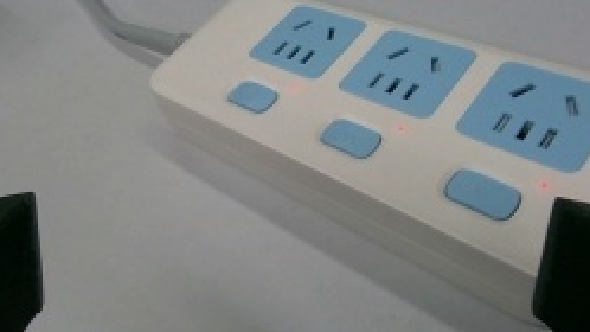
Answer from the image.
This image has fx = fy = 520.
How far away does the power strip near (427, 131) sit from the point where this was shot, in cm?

15.5 cm

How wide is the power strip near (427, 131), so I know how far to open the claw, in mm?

74 mm

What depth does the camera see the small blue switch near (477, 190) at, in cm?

13.9 cm

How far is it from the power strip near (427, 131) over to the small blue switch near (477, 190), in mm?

25 mm

